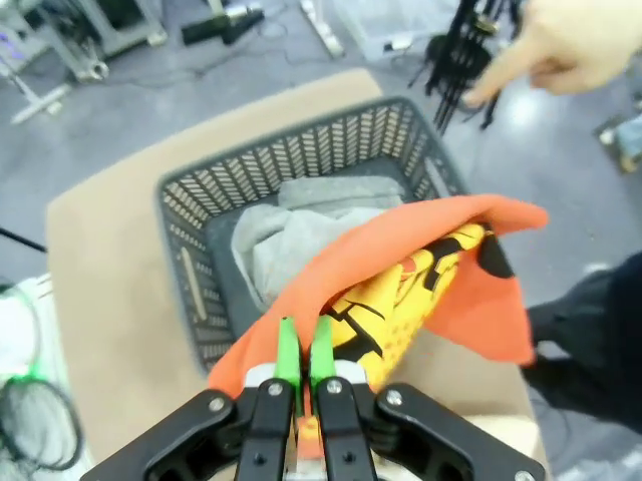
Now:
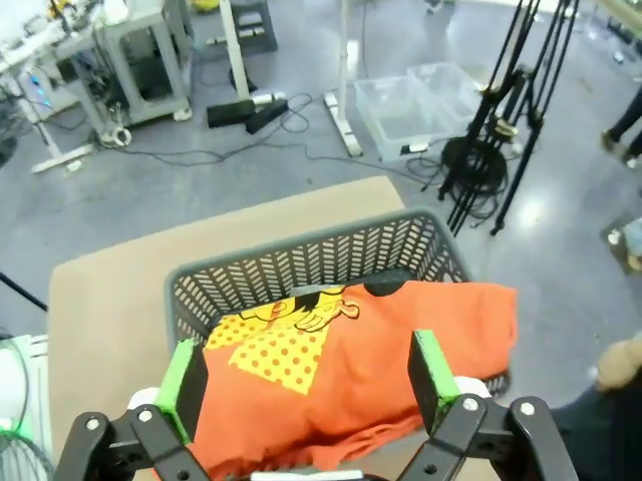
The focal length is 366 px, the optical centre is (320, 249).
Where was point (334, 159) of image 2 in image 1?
[316, 62]
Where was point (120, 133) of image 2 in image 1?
[97, 68]
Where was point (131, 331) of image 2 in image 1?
[129, 248]
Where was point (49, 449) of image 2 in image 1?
[65, 383]
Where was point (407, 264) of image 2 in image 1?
[390, 152]
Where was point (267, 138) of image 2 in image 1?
[245, 48]
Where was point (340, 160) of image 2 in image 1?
[322, 62]
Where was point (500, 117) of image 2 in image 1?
[480, 14]
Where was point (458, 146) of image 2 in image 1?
[442, 43]
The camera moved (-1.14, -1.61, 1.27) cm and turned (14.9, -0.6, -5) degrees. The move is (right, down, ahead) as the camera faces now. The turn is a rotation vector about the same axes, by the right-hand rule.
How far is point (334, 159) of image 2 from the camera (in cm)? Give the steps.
Same point in image 1: (316, 62)
Lens distortion: too large to triangulate
Depth ≈ 177.3 cm
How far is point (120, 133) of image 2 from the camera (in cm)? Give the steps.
Same point in image 1: (97, 68)
Lens distortion: too large to triangulate
Depth ≈ 188.0 cm
